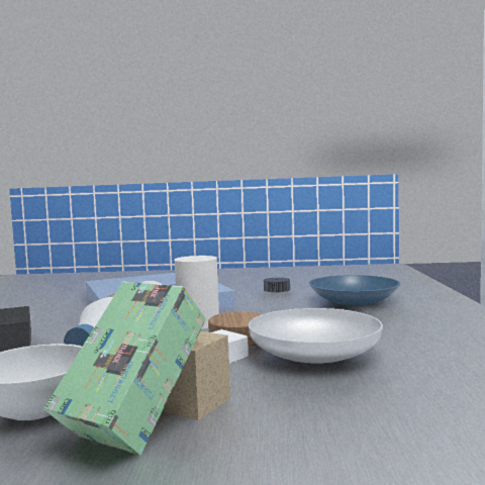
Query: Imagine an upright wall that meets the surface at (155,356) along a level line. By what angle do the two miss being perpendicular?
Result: ~90°.
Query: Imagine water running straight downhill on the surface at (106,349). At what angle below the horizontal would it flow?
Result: ~41°.
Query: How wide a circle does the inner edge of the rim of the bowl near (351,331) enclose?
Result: ~0.121 meters.
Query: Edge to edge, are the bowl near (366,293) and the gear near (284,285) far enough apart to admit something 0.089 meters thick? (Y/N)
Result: N.
